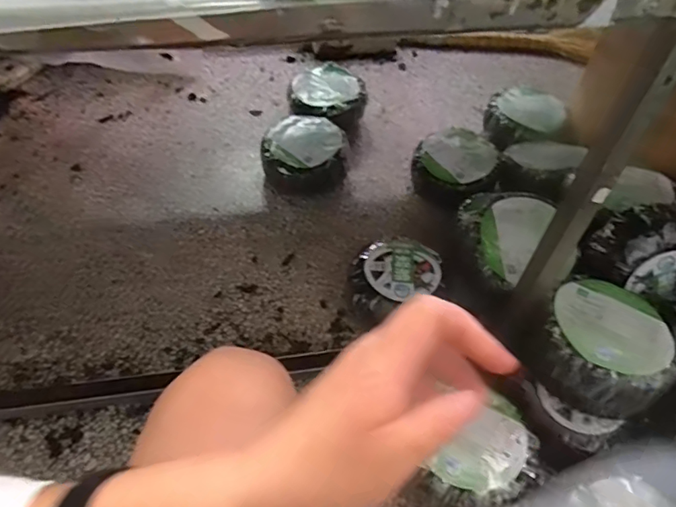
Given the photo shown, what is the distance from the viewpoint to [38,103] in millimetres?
1332

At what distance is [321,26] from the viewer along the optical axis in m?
0.368

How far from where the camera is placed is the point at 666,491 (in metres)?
0.657

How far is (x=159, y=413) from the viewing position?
0.382 meters

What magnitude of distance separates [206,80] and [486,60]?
0.821 metres

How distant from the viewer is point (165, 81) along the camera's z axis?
4.544ft

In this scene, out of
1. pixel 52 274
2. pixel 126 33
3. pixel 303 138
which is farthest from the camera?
pixel 303 138

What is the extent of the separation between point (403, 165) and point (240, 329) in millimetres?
567

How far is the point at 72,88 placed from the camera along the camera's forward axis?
1378mm

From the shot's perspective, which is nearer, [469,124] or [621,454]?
[621,454]

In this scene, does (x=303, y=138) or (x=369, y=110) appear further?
(x=369, y=110)

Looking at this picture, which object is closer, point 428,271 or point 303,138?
point 428,271

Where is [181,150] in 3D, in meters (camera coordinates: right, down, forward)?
(-0.376, -0.248, 1.218)

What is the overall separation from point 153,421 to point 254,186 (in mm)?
823

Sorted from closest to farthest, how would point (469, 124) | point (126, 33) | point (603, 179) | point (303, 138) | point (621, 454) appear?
point (126, 33)
point (603, 179)
point (621, 454)
point (303, 138)
point (469, 124)

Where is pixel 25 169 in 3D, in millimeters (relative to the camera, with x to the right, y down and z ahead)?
(-715, -192, 1163)

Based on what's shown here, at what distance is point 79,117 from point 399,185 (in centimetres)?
84.1

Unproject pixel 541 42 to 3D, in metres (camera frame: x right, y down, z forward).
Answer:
(0.626, -0.652, 1.568)

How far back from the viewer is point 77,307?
3.098 feet

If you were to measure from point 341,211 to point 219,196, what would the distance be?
27.1 centimetres

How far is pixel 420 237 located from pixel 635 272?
0.418 meters

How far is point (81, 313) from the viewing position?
0.936m

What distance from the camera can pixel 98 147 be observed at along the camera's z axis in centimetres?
121.7
